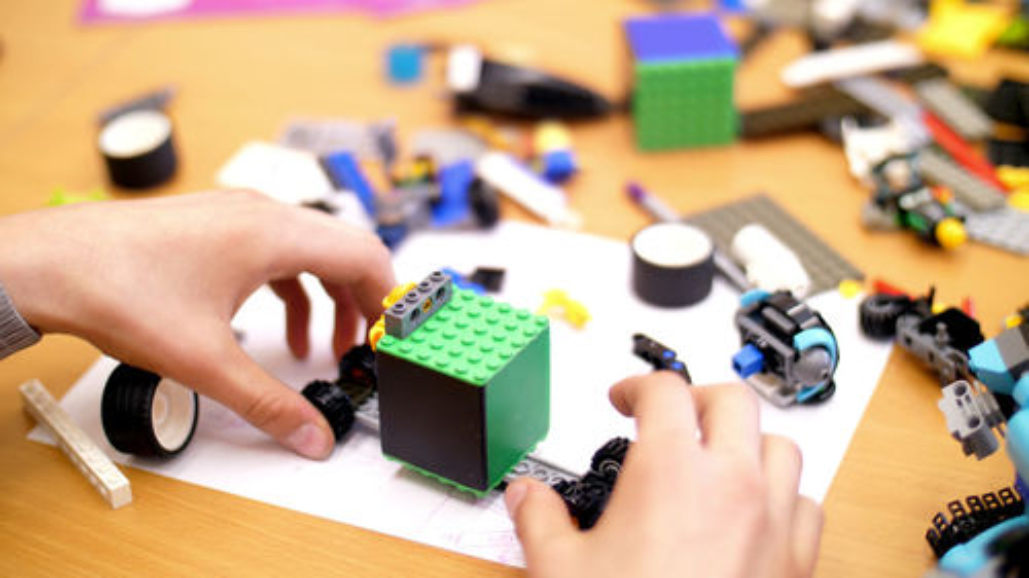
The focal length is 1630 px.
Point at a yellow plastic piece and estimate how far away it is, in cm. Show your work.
Position in the image: (387, 305)
Edges: (369, 344), (404, 284)
Apparent size = sqrt((404 - 369)^2 + (344 - 284)^2) = 69 px
Actual size: about 2.7 cm
Depth = focal length * actual size / apparent size = 1630 * 2.7 / 69 = 63.8 cm
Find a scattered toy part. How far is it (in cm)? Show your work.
Position in the image: (785, 231)
Edges: (688, 217), (863, 276)
Apparent size = sqrt((863 - 688)^2 + (276 - 217)^2) = 185 px
Actual size: about 8.8 cm
Depth = focal length * actual size / apparent size = 1630 * 8.8 / 185 = 77.5 cm
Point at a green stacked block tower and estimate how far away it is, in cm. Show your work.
Position in the image: (462, 383)
Edges: (443, 274), (480, 494)
Apparent size = sqrt((480 - 443)^2 + (494 - 274)^2) = 223 px
Actual size: about 8.6 cm
Depth = focal length * actual size / apparent size = 1630 * 8.6 / 223 = 62.9 cm
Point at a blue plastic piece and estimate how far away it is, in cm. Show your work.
Position in the image: (678, 38)
Edges: (626, 33), (735, 46)
Apparent size = sqrt((735 - 626)^2 + (46 - 33)^2) = 110 px
Actual size: about 5.6 cm
Depth = focal length * actual size / apparent size = 1630 * 5.6 / 110 = 83.0 cm
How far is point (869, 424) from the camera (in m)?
0.675
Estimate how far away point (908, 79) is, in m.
0.878
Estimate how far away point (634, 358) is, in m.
0.712
